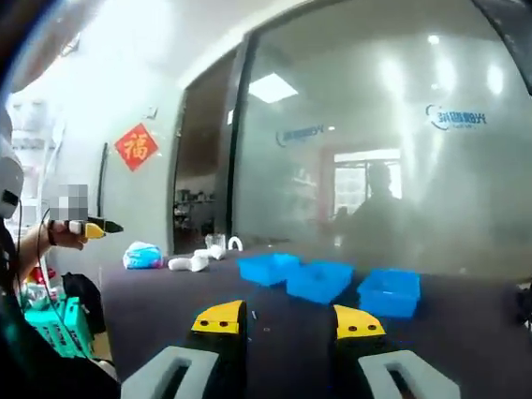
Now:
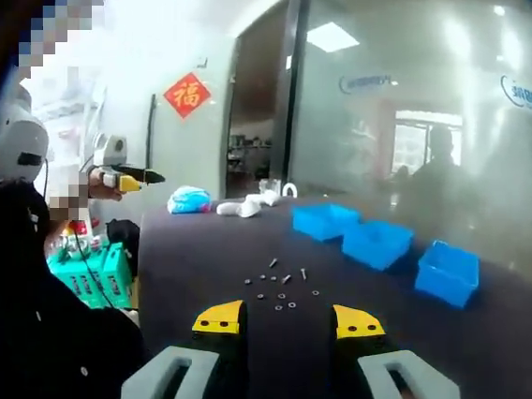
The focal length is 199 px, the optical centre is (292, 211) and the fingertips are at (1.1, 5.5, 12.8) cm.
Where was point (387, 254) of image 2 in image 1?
[331, 289]
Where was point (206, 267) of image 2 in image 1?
[165, 316]
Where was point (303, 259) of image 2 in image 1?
[253, 303]
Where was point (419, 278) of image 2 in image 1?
[362, 303]
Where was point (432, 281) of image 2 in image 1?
[375, 303]
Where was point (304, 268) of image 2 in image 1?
[254, 311]
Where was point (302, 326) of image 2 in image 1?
[269, 352]
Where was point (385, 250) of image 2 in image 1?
[329, 286]
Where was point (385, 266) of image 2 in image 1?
[330, 299]
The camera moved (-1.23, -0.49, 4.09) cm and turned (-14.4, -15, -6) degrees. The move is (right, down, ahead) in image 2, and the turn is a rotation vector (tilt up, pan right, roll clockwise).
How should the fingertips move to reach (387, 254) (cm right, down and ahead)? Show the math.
In image 1: (331, 289)
Lens distortion: too large to triangulate
Depth by eye ≈ 33.1 cm
Right of the camera ≈ 17.4 cm
Down from the camera ≈ 7.8 cm
From the fingertips = (right, down, depth) − fingertips = (17.4, 7.8, 33.1) − (1.1, 5.5, 12.8) = (16.3, 2.3, 20.3) cm
Would the fingertips close on that exact spot? no
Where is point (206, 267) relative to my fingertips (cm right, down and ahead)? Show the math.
In image 1: (165, 316)
Lens distortion: too large to triangulate
Depth by eye ≈ 31.1 cm
Right of the camera ≈ -14.9 cm
Down from the camera ≈ 9.6 cm
From the fingertips = (right, down, depth) − fingertips = (-14.9, 9.6, 31.1) − (1.1, 5.5, 12.8) = (-16.0, 4.1, 18.3) cm
Would the fingertips close on that exact spot? no
